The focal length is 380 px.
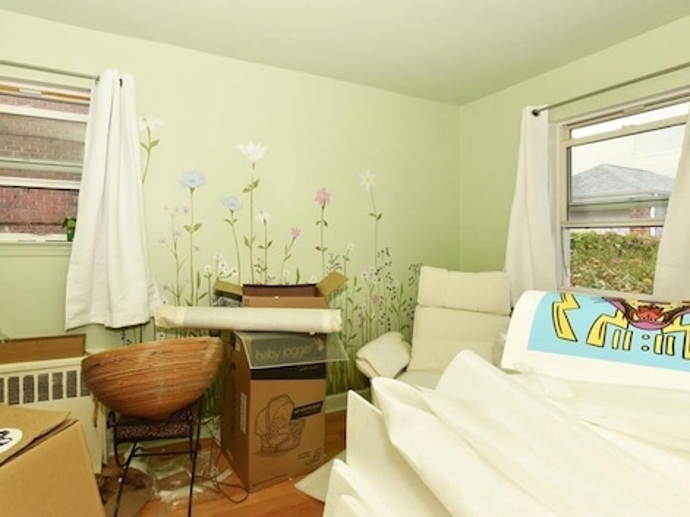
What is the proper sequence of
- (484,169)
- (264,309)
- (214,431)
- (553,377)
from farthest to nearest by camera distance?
(484,169), (214,431), (264,309), (553,377)

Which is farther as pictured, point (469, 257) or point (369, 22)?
point (469, 257)

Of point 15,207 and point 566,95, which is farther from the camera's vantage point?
point 566,95

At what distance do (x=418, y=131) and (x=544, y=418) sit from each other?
2791 millimetres

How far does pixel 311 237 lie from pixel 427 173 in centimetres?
119

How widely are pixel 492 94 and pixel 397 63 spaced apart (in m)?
1.00

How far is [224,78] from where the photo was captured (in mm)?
2313

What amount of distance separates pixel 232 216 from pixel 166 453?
1.40 meters

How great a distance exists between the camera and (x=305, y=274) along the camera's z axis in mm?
2669

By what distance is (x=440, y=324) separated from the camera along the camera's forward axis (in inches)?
103

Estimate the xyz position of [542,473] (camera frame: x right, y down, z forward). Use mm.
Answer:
(294, 326, 634)

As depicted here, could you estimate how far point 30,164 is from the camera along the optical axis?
1909 mm

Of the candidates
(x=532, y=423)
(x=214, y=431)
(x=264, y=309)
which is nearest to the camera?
(x=532, y=423)

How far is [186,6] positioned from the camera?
1.78 meters

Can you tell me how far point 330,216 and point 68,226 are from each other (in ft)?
5.34

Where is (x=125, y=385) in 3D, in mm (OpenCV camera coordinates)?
(-864, 498, 1429)

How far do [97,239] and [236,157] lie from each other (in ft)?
3.14

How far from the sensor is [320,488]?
1.88 metres

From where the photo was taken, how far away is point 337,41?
219 centimetres

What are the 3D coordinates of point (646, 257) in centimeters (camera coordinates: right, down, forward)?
(178, -2, 251)

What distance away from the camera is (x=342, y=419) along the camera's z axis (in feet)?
8.78

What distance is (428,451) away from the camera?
0.69 metres

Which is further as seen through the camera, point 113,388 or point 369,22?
point 369,22
